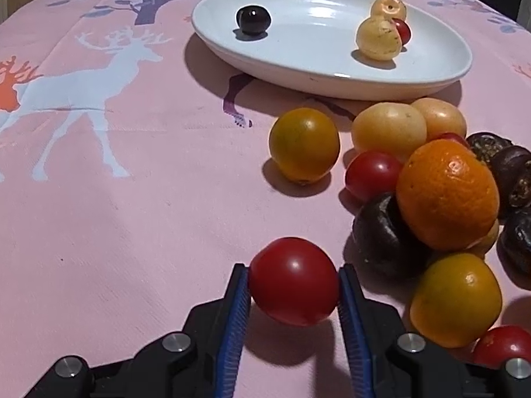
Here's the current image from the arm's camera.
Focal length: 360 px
Which way, left or right, should you tell someone standing in front of the camera and facing it to turn so the pink deer-print cloth at [104, 183] is straight ahead?
Right
Does dragging the pink deer-print cloth at [104, 183] leftward take it away from the middle of the image?
Yes
